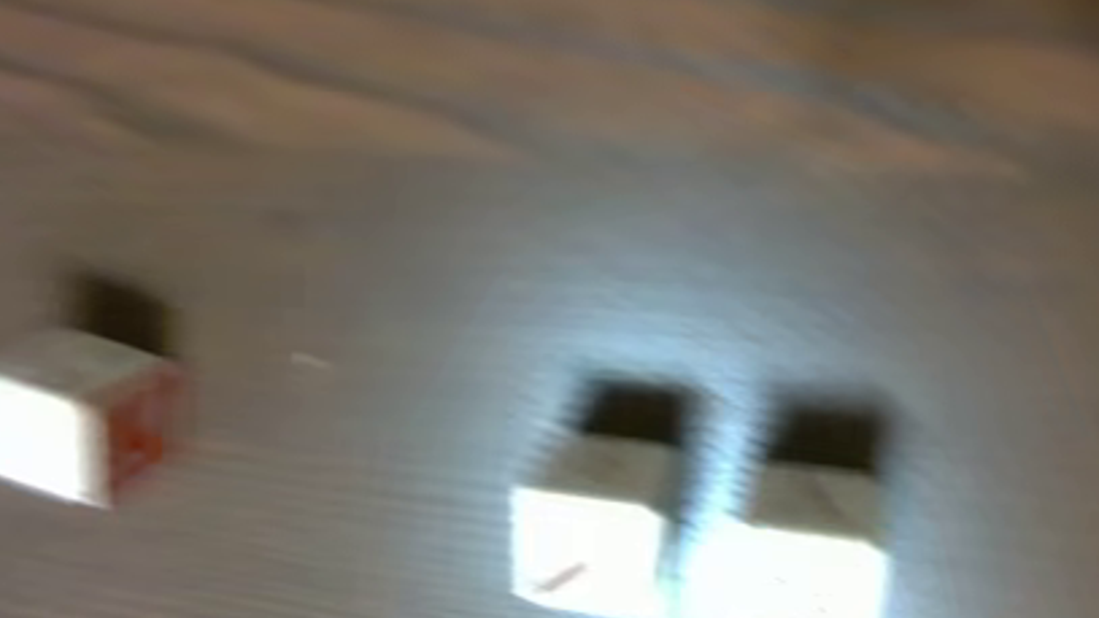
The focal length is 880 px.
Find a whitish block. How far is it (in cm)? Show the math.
Pixel: (66, 400)
Opposite edges: (36, 491), (85, 334)
Span in pixels = √((85 - 36)² + (491 - 334)²) = 164 px
Actual span ≈ 4.1 cm
Depth = focal length × actual span / span in pixels = 880 × 4.1 / 164 = 22.0 cm
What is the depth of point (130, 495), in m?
0.246
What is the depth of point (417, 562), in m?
0.234
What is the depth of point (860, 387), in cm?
19.1
